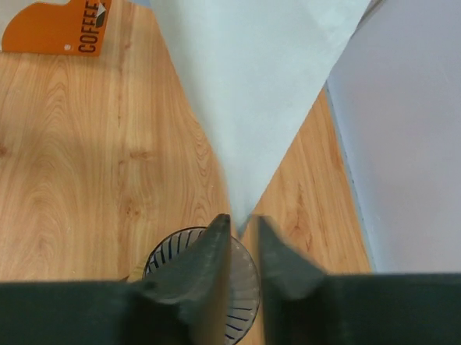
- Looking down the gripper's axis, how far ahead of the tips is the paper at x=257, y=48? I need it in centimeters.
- 3.8 centimeters.
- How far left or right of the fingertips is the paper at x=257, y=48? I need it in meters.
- Right: 0.010 meters.
